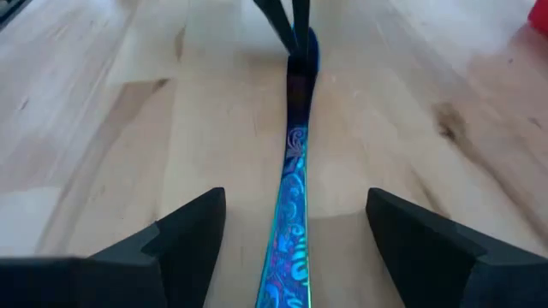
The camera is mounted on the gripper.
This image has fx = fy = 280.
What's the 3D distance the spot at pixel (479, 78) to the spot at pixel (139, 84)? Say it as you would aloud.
twenty centimetres
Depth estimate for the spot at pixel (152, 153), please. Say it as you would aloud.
thirteen centimetres
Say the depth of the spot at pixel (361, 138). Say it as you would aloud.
fourteen centimetres
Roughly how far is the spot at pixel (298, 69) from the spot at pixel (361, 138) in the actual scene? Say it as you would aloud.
six centimetres
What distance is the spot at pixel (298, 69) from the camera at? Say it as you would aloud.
seventeen centimetres
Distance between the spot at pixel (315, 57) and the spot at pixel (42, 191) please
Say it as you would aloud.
sixteen centimetres
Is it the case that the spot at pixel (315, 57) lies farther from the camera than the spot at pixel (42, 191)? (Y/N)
Y
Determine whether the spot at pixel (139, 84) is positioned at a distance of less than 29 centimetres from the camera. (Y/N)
Y
